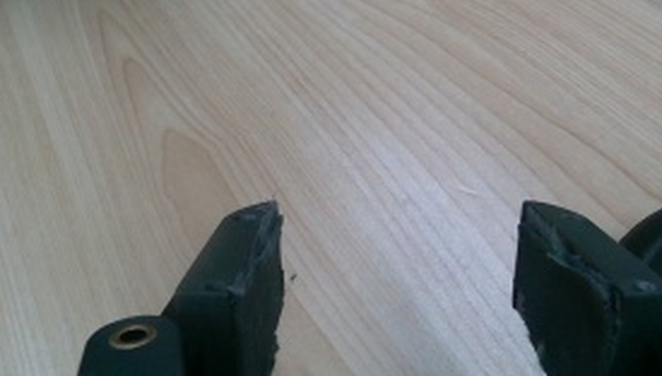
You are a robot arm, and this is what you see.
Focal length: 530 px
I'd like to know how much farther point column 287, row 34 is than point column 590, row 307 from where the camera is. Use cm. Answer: Roughly 17.8 cm
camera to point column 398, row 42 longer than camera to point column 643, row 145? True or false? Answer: True
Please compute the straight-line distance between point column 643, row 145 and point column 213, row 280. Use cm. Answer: Roughly 16.6 cm
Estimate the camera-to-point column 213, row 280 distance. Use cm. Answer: Roughly 7.4 cm
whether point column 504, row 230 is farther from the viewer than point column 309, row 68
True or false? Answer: False
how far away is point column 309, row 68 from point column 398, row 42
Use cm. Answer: Roughly 4.1 cm
